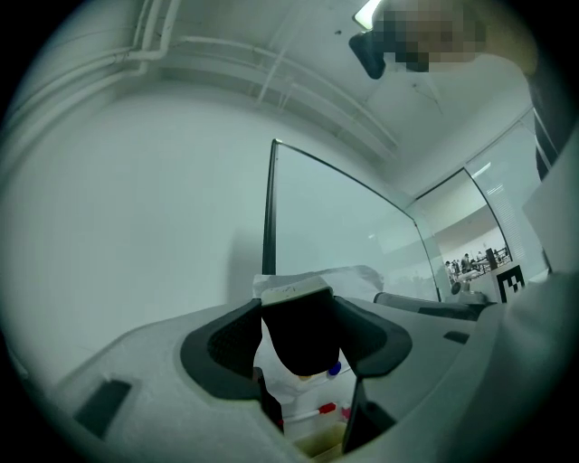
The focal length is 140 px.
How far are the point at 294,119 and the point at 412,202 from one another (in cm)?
204.7

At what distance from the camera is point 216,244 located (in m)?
0.47

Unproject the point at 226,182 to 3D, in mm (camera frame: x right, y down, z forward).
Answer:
(-330, -248, 617)

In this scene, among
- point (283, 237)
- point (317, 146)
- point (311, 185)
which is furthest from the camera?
point (317, 146)

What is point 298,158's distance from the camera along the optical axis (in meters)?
0.41

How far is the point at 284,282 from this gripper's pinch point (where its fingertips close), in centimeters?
9.5

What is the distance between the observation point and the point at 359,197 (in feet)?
1.65

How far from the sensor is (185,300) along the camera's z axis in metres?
0.34

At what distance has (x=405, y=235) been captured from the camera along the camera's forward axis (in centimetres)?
63.8

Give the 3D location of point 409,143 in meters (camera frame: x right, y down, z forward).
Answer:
(2.007, -1.538, 1.686)

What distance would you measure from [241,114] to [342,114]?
140.1 centimetres

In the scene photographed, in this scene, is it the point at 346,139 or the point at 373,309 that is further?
the point at 346,139

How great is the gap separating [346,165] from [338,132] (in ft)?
3.29

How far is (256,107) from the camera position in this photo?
1.22 meters

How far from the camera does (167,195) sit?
0.45 m

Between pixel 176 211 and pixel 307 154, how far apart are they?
1.809 ft

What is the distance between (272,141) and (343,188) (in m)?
0.29

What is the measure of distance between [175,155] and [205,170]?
211 mm

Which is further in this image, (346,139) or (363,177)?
(346,139)

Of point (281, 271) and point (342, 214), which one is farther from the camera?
point (342, 214)

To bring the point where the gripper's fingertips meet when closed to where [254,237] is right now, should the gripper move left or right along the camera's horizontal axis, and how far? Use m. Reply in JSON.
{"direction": "left", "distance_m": 0.170}

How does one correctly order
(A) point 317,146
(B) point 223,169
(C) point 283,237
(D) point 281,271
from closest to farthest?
1. (D) point 281,271
2. (C) point 283,237
3. (B) point 223,169
4. (A) point 317,146

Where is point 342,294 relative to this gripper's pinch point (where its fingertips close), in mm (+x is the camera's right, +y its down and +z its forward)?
(87, 68, 133)

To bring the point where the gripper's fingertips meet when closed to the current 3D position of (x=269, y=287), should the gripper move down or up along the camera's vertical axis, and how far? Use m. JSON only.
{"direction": "down", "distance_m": 0.027}

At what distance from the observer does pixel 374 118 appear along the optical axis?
154.6 cm

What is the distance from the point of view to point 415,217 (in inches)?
56.06

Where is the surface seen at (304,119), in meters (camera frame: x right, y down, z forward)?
(0.168, -1.684, 1.707)
